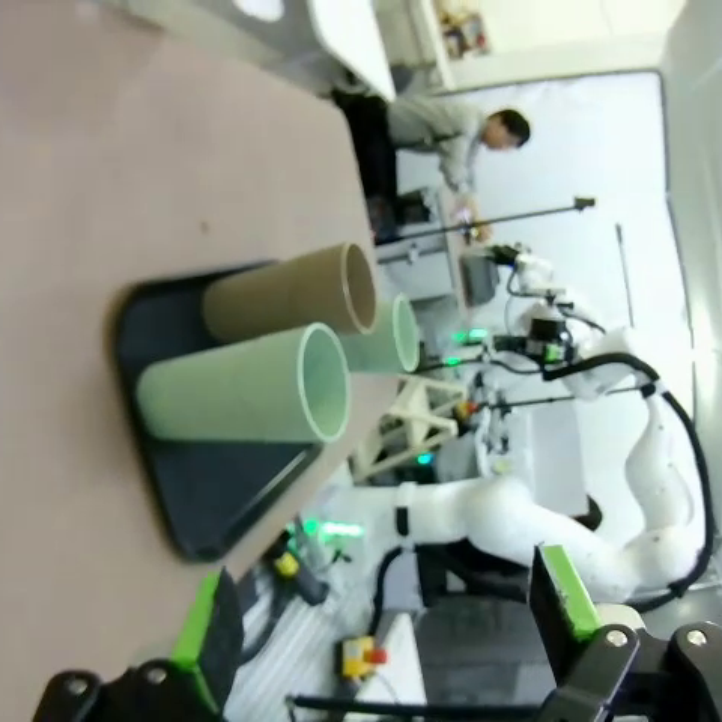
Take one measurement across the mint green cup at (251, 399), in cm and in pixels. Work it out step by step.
Real span ≈ 15.3 cm
Opposite edges: (146, 425), (347, 376)
Apparent span = sqrt((347 - 146)^2 + (425 - 376)^2) = 207 px
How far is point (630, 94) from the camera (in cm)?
292.4
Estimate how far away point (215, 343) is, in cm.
48.5
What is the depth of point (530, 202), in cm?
326.7
